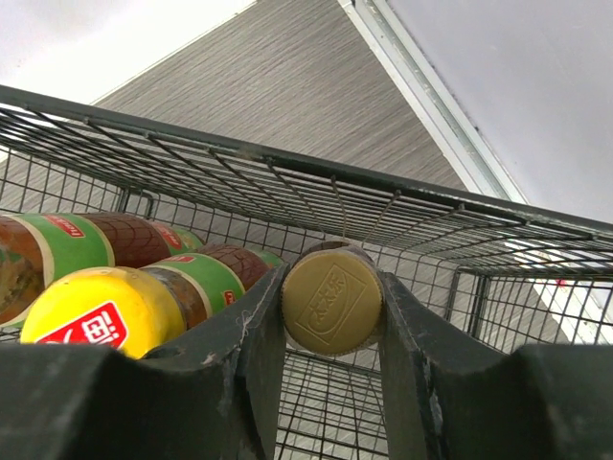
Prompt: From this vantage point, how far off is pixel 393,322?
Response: The camera sees pixel 393,322 at a depth of 3.8 inches.

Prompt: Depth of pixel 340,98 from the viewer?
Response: From where the picture was taken, pixel 340,98 is about 13.1 inches away.

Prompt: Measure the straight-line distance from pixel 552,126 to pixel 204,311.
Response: The estimated distance from pixel 204,311 to pixel 552,126 is 9.8 inches.

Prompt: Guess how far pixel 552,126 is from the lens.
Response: The z-distance from the camera to pixel 552,126 is 10.1 inches.

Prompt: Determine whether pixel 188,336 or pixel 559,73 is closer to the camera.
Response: Pixel 188,336 and pixel 559,73 differ in depth, and the closer of them is pixel 188,336.

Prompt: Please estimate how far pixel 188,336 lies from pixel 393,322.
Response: In the real scene, pixel 188,336 and pixel 393,322 are separated by 1.8 inches, point to point.

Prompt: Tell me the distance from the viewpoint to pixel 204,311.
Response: Along the camera's viewing axis, pixel 204,311 is 4.9 inches out.

